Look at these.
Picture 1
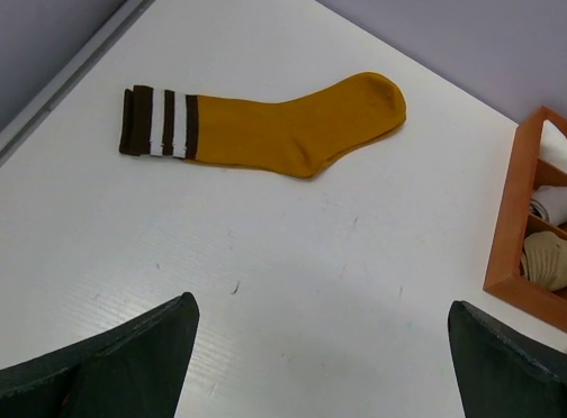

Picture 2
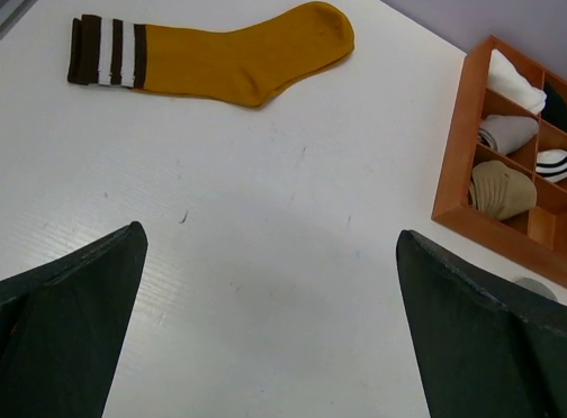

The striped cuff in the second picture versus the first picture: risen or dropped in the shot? Risen.
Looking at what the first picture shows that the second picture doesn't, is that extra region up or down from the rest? Up.
